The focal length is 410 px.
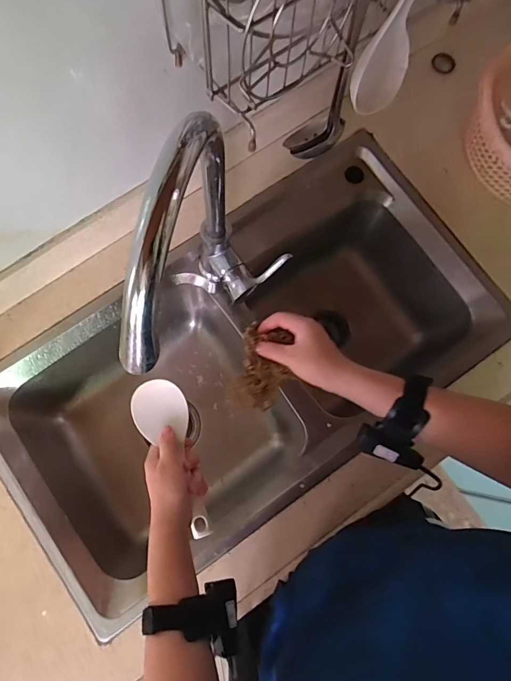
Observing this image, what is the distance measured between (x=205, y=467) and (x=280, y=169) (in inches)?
20.61

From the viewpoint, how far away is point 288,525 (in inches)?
21.62

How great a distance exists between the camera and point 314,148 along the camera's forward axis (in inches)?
20.65

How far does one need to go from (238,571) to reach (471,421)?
0.344m

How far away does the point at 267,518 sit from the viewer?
1.812ft

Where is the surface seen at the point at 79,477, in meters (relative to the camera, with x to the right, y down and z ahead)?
(-0.300, 0.233, 0.668)

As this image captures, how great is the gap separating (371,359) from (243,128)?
0.467 m

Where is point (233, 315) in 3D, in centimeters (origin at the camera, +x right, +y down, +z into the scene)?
(-3.6, -3.7, 64.6)

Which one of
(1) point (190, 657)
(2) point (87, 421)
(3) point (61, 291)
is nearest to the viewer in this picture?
(1) point (190, 657)

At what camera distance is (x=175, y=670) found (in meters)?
0.337

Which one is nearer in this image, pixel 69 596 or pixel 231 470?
pixel 69 596

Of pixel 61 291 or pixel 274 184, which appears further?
pixel 274 184

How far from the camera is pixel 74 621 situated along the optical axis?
0.495 m

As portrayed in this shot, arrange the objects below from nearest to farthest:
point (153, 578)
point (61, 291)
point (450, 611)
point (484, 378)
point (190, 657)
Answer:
point (450, 611)
point (190, 657)
point (153, 578)
point (61, 291)
point (484, 378)

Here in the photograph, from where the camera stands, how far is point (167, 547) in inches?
16.17

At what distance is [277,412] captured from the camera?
754mm

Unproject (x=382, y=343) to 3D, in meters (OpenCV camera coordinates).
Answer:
(0.240, 0.008, 0.815)

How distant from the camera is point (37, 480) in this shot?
54.8cm

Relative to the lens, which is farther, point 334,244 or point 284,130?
point 334,244

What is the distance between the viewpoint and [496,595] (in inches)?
8.51

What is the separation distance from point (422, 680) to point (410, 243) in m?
0.618

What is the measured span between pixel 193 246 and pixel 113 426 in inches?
13.94

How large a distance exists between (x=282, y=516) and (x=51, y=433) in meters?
0.418
